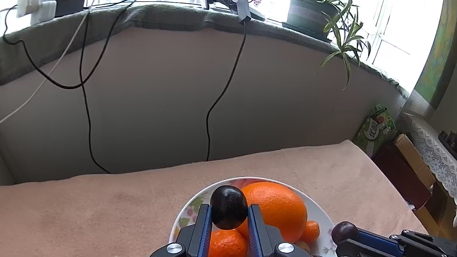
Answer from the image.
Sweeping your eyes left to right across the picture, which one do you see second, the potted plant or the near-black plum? The potted plant.
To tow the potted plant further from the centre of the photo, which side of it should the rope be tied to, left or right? Right.
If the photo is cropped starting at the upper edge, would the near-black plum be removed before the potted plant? No.
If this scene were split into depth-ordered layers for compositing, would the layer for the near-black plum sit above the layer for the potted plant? Yes.
